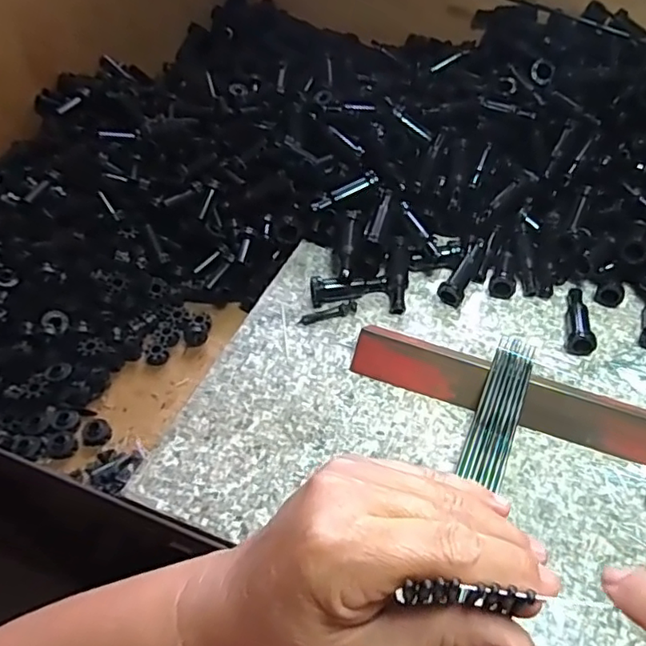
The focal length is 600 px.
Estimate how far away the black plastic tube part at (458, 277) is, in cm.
53.2
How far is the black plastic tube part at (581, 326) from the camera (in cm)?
52.3
